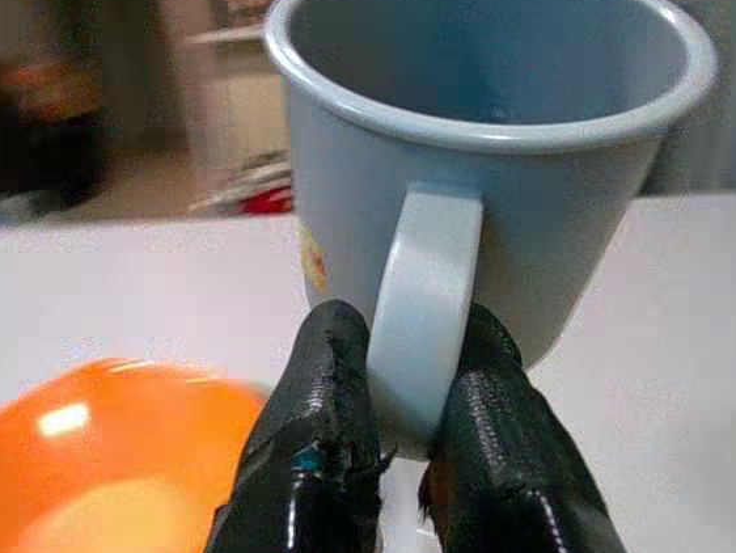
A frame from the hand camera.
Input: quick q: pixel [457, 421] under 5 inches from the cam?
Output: Yes
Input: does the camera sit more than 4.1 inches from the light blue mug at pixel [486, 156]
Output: No
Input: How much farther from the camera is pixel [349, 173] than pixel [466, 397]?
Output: 1.1 inches
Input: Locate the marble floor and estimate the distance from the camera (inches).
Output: I can't tell, because I don't see any marble floor.
